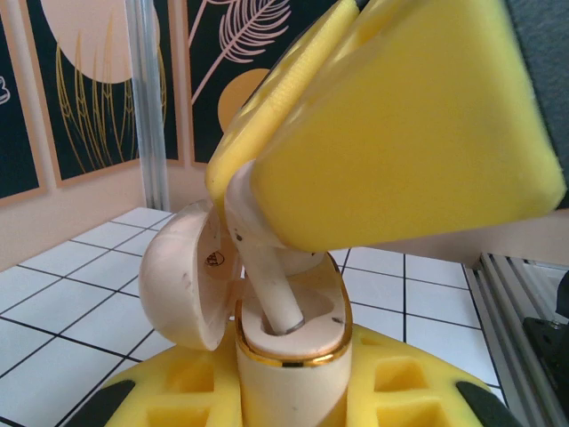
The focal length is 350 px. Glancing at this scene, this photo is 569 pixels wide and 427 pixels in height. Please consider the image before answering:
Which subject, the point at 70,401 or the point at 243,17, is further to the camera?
the point at 243,17

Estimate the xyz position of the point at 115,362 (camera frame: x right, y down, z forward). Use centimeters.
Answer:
(-18.5, 16.2, 38.5)

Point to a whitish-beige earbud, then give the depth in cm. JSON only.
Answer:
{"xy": [269, 283], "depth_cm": 6.2}

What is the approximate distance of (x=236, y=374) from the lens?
65 millimetres

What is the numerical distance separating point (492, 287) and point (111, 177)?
0.752 m

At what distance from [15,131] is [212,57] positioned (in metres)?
0.378

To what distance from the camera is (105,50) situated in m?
0.670

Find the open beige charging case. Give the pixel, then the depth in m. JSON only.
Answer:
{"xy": [289, 378], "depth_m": 0.056}

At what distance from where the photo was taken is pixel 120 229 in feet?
2.315

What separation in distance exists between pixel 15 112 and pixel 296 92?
0.626 m

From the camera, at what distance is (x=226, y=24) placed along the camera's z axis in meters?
0.689

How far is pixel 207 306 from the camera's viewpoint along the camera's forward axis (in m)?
0.066

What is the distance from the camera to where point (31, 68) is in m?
0.542

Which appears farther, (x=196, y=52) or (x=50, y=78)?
(x=196, y=52)

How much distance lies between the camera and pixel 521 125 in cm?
4.1

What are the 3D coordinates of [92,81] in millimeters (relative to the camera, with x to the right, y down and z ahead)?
(-356, -252, 654)

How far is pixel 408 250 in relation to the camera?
2.365ft

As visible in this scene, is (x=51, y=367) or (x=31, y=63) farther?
(x=31, y=63)

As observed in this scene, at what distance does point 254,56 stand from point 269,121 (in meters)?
0.692
